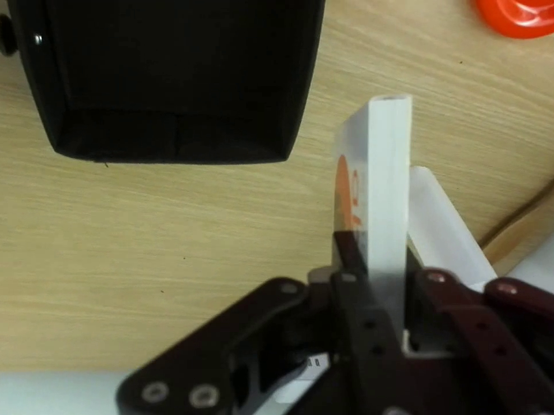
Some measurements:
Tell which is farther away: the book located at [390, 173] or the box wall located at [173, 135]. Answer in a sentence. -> Between the book located at [390, 173] and the box wall located at [173, 135], the more distant from the lens is the box wall.
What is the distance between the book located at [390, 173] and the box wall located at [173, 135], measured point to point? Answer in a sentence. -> Measured in 3D, the distance from the book located at [390, 173] to the box wall located at [173, 135] is 23.3 cm.
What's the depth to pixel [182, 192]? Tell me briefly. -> The camera depth at pixel [182, 192] is 42.2 cm.
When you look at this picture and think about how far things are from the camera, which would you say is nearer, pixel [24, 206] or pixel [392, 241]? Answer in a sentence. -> When pixel [24, 206] and pixel [392, 241] are compared by distance to the camera, the closer is pixel [392, 241].
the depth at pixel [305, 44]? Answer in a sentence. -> In this image, the depth of pixel [305, 44] is roughly 27.1 cm.
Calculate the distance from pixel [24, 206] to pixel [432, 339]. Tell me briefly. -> From pixel [24, 206] to pixel [432, 339] it is 40.6 cm.
